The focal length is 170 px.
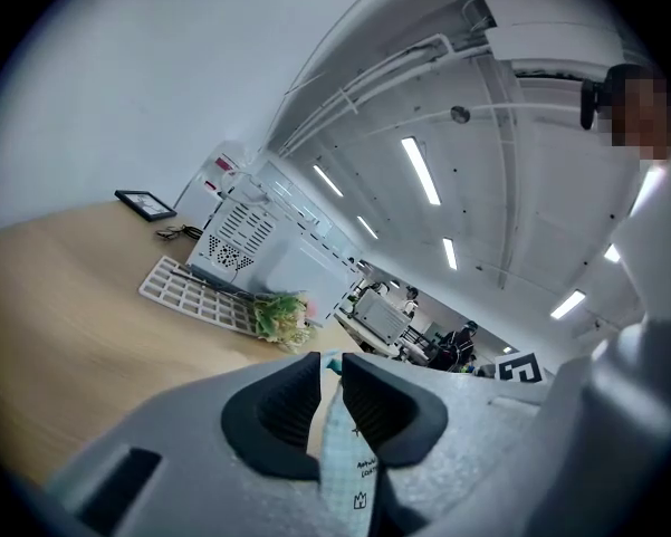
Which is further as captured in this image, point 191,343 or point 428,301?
point 428,301

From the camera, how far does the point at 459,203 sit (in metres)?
2.969

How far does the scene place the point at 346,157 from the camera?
14.141ft

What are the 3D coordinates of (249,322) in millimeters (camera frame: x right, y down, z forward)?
(-189, 118, 338)

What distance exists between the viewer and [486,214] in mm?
2615

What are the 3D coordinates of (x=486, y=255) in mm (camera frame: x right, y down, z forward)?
(3815, -344, 3449)

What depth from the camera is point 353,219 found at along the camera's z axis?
5.901 metres

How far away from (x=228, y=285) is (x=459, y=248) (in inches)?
210.39

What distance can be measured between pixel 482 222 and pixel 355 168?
3572 mm

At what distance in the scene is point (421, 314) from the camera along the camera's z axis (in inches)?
197.08

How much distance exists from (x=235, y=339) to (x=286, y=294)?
5.83 inches

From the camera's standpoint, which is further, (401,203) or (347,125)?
(401,203)

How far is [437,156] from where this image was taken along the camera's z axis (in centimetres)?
245.6

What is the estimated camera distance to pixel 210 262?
0.325 metres

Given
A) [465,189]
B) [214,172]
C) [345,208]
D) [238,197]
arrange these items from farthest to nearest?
[345,208], [465,189], [214,172], [238,197]

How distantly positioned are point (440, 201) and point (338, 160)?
3493 millimetres

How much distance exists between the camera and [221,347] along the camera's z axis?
228mm
